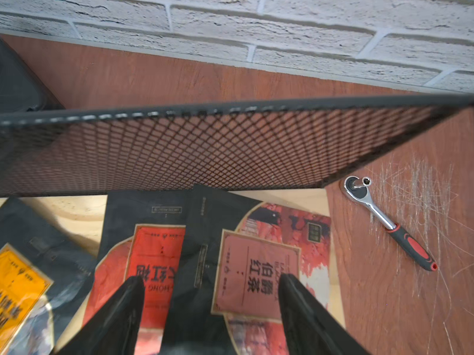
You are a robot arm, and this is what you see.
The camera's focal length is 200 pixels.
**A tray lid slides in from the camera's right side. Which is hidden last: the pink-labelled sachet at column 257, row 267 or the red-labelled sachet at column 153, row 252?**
the red-labelled sachet

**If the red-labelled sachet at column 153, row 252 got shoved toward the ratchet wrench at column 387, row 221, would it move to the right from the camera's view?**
yes

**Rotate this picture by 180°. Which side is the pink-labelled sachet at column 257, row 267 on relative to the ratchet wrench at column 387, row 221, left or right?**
right

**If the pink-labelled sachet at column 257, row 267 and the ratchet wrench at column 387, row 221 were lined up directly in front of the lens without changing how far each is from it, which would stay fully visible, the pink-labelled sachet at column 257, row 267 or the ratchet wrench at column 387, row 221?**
the pink-labelled sachet

